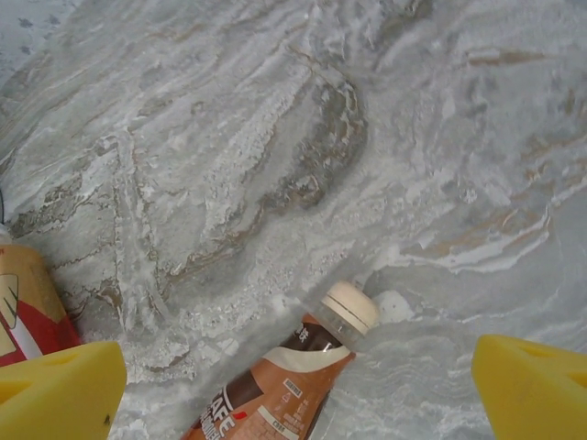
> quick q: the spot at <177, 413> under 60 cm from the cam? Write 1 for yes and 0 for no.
1
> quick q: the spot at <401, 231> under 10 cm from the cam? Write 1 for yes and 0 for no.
0
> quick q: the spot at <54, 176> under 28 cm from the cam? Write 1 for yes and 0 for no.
0
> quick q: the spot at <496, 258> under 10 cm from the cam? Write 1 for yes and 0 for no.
0
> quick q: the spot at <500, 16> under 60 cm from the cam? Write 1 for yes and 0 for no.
1
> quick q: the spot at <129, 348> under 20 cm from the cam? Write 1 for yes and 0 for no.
0
